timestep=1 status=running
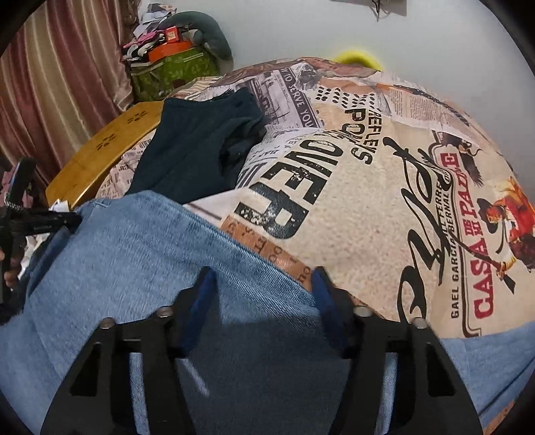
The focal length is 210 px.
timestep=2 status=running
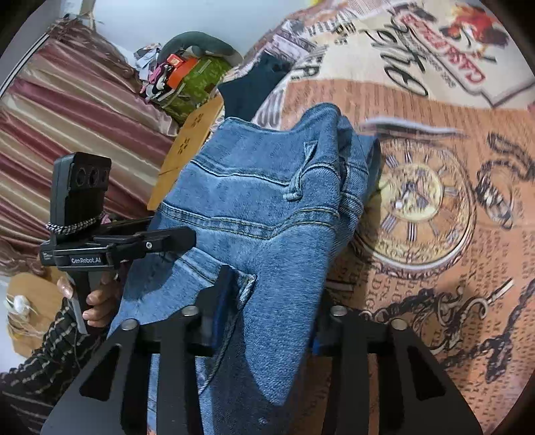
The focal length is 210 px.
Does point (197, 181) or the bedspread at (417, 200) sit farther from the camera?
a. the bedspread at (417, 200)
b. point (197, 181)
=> b
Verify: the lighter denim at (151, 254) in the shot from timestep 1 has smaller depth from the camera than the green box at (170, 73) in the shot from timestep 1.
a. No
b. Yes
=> b
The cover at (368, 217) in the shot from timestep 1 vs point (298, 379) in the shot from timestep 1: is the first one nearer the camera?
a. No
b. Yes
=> a
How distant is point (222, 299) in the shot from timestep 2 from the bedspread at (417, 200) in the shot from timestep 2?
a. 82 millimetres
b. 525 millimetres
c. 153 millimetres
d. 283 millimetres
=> c
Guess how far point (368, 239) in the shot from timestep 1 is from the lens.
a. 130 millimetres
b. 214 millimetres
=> a
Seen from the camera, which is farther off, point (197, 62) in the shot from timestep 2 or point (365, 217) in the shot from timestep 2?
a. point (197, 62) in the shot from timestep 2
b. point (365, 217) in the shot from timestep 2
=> a
